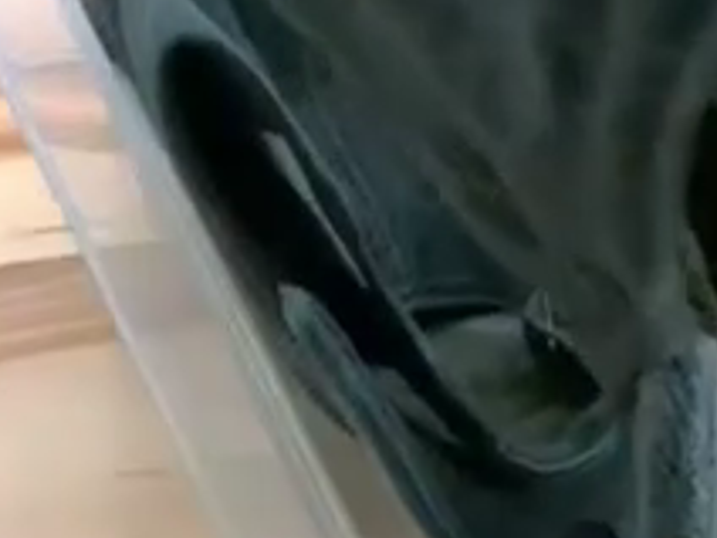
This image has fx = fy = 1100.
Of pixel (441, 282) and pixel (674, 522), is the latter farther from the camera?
No.
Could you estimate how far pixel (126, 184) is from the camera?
0.303 meters.
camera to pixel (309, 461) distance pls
0.292 meters.
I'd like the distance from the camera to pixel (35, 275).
0.295 meters.
